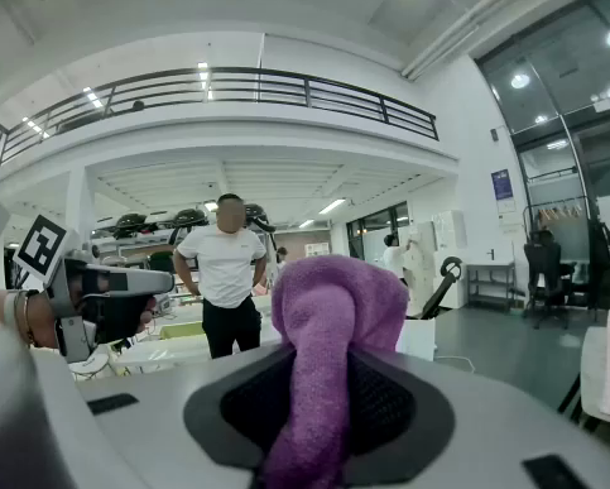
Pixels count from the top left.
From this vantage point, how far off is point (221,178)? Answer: Estimated at 2.69 metres.
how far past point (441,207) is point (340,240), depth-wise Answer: About 3.54 metres.
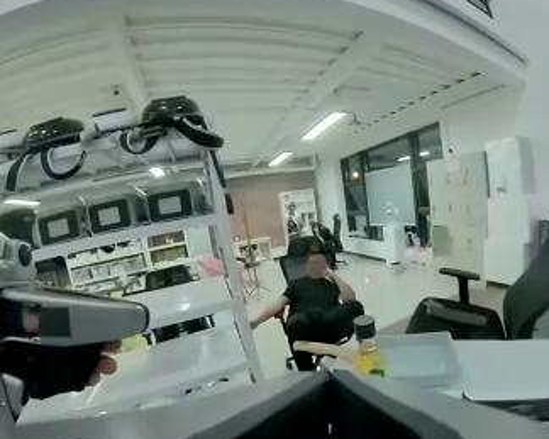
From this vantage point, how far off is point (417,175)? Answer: Estimated at 4.15 metres.
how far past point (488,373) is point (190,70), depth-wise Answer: About 2.06 metres.
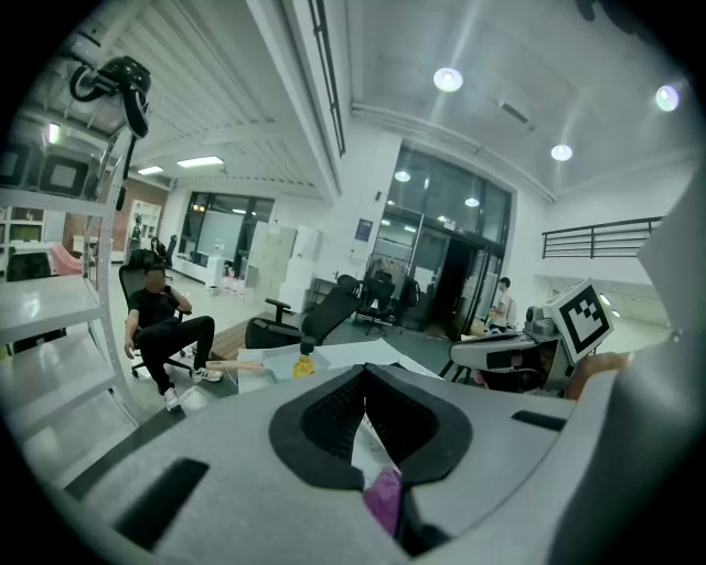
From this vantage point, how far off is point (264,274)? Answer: Estimated at 3.05 metres.
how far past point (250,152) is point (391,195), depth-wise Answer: About 1.51 metres.
